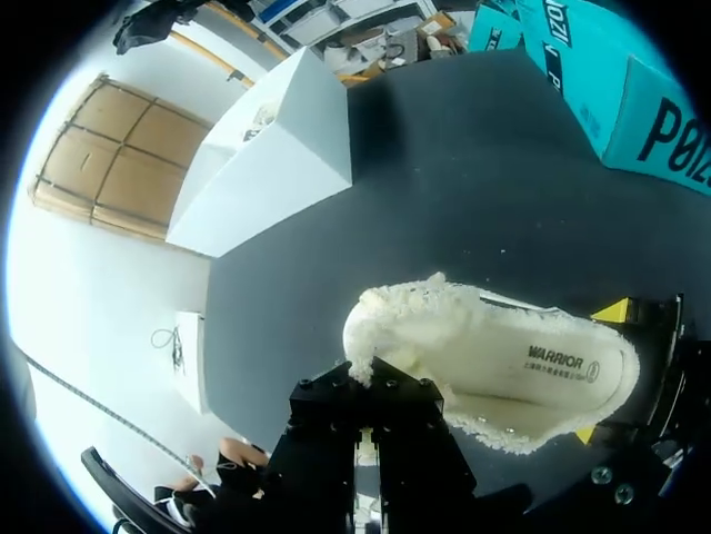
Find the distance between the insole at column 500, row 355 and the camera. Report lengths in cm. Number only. 14.5
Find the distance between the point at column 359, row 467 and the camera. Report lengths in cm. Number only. 20.5
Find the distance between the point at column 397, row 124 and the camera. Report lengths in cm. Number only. 28.7
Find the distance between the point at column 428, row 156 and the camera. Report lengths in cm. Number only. 25.1
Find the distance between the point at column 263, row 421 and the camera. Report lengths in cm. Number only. 29.7
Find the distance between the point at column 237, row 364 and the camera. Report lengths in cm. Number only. 35.6
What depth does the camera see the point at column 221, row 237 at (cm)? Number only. 37.3
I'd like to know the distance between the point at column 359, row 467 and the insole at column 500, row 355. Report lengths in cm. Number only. 20.4
